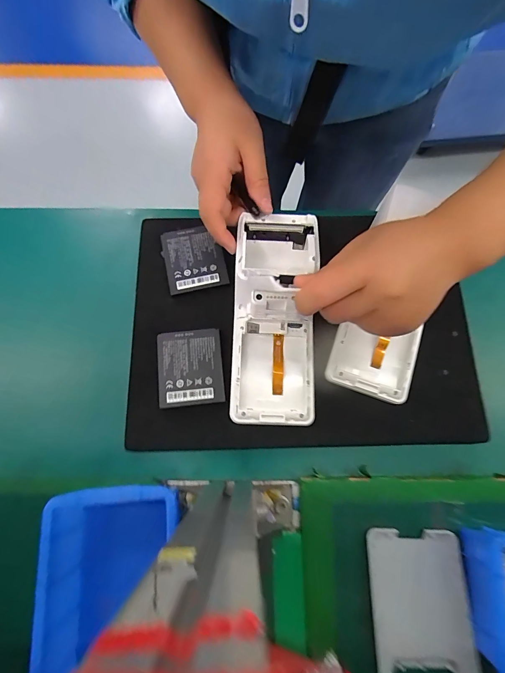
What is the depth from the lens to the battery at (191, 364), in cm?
32.3
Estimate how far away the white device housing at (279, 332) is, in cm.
32.2
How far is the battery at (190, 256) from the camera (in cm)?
35.2
